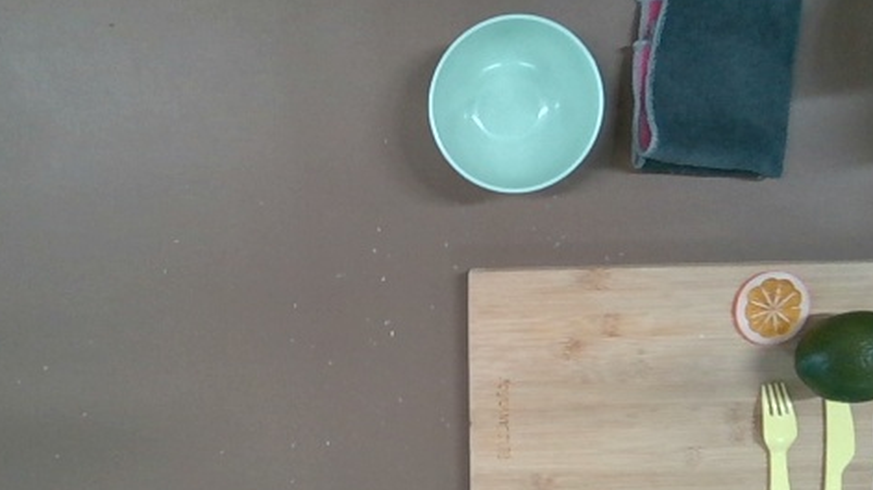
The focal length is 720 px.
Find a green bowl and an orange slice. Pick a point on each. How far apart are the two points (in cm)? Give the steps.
Green bowl: at (518, 98), depth ≈ 53.0 cm
Orange slice: at (772, 302), depth ≈ 54.9 cm
Offset in the image plane ≈ 25.0 cm
Depth offset = 54.9 - 53.0 = 1.9 cm
Total distance = √(offset in the image plane² + depth offset²) = √(25.0² + 1.9²) = 25.1 cm
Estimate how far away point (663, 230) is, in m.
0.558
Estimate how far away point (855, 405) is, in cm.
56.4
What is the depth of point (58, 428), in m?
0.601
